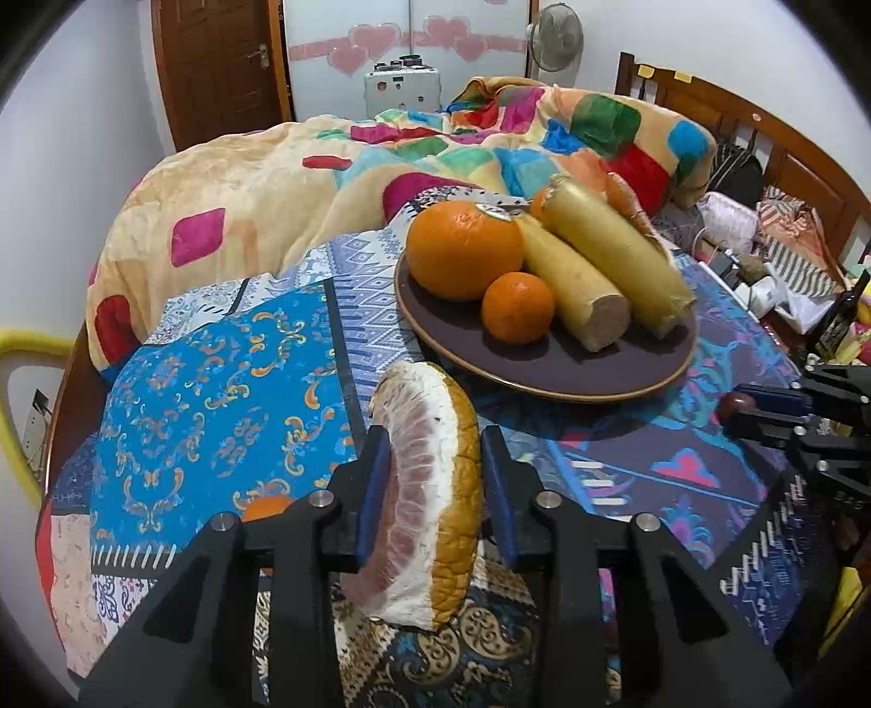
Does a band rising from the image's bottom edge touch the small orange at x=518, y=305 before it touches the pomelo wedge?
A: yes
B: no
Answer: B
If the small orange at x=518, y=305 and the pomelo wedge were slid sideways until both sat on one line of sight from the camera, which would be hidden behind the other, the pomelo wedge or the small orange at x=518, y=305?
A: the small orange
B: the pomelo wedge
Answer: A
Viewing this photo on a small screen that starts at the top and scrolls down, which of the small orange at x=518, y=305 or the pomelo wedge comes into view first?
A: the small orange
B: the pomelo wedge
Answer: A
